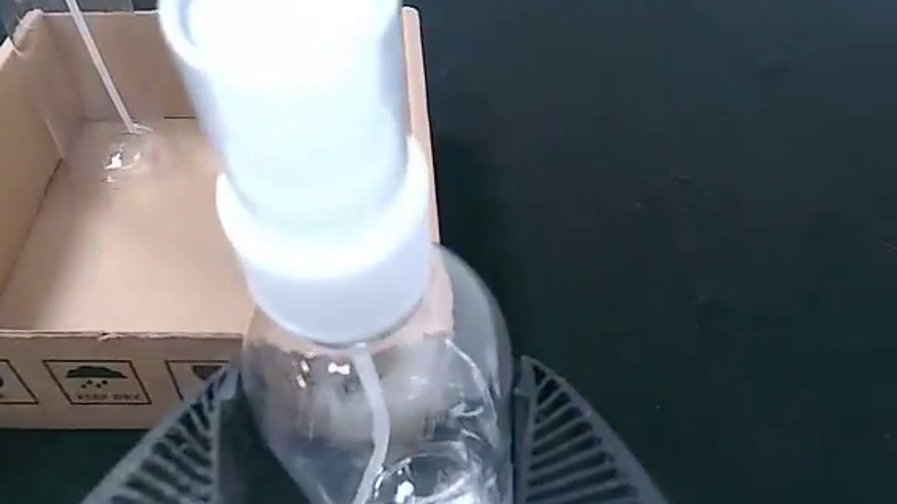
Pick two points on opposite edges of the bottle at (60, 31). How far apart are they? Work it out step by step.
Real span ≈ 4.0 cm
Edge pixels: (15, 47), (131, 8)
Span in pixels = √((131 - 15)² + (47 - 8)²) = 122 px
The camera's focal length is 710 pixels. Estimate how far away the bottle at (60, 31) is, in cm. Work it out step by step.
Distance from the camera = focal length · real span / span in pixels = 710 · 4.0 / 122 = 23.3 cm
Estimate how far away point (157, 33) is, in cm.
25.5
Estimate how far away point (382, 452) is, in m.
0.11
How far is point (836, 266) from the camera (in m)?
0.24
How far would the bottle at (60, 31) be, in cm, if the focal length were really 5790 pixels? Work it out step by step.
Distance from the camera = focal length · real span / span in pixels = 5790 · 4.0 / 122 = 189.8 cm
